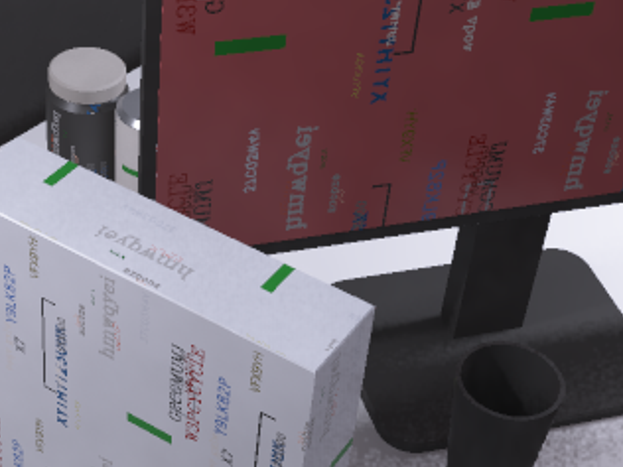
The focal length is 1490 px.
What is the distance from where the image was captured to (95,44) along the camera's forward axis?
1.52 m

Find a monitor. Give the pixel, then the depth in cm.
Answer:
(527,22), 90.0 cm

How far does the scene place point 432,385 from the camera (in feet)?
3.43

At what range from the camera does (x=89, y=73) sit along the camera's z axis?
1.08 metres

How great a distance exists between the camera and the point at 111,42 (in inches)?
60.78

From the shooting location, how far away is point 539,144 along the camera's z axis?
970 millimetres

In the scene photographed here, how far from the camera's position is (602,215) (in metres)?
1.23

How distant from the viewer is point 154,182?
34.91 inches
